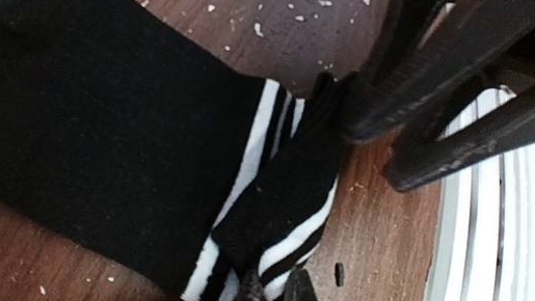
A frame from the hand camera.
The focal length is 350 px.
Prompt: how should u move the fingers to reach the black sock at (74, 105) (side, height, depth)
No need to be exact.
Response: left by 0.06 m, then up by 0.05 m, then forward by 0.02 m

